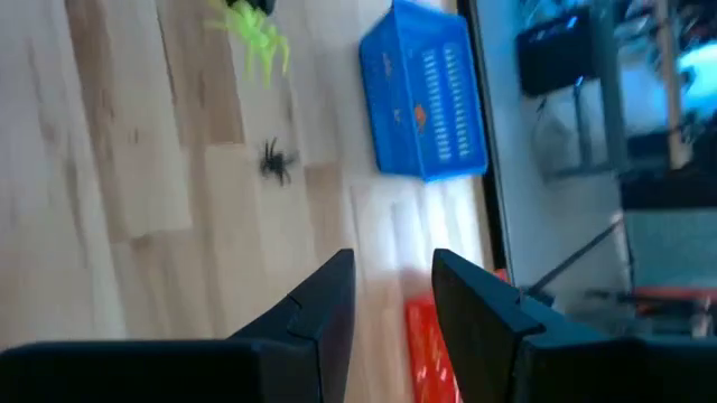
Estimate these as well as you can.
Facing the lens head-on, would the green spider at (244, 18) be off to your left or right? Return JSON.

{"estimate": "right"}

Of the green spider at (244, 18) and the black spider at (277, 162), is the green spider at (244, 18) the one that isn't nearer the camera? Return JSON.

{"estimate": "no"}

